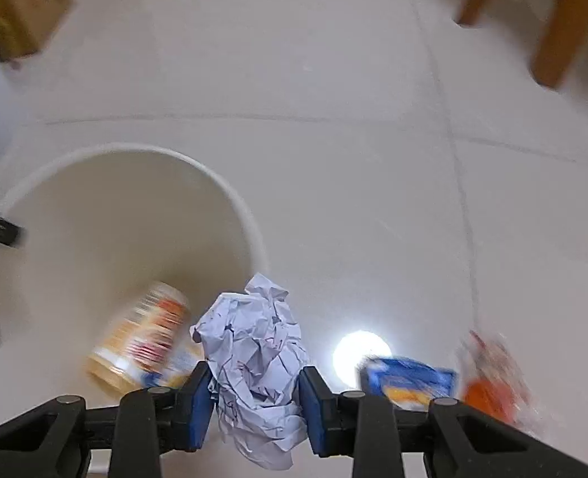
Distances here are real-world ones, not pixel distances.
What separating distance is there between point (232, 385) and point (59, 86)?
0.81m

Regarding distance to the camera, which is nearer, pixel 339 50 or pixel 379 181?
pixel 379 181

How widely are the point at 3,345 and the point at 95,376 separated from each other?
14.6 centimetres

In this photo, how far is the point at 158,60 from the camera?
73.3cm

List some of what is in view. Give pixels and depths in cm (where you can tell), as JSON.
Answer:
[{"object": "white bin", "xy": [93, 206], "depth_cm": 33.5}, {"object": "crumpled white paper ball", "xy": [254, 341], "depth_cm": 13.7}, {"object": "blue wrapper", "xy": [409, 382], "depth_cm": 43.5}, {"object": "clear bag", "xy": [489, 391]}]

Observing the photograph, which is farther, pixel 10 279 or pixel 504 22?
pixel 504 22

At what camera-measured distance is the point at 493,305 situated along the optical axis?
0.53 meters

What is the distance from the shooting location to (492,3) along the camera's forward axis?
2.915ft

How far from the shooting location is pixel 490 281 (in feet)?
1.78

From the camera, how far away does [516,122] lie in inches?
26.95

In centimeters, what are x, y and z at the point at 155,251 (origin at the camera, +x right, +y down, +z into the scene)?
(-13.9, 1.1, 41.6)

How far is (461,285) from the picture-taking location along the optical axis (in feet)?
1.77

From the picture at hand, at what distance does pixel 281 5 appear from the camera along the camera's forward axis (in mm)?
817

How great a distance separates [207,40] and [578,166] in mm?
731

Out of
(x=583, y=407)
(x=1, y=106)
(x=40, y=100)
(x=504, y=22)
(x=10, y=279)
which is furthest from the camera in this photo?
(x=504, y=22)

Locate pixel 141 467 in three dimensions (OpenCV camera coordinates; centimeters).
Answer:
(-2.6, 3.8, 6.2)

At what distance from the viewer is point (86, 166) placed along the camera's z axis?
0.30 m

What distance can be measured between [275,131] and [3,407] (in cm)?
53.1
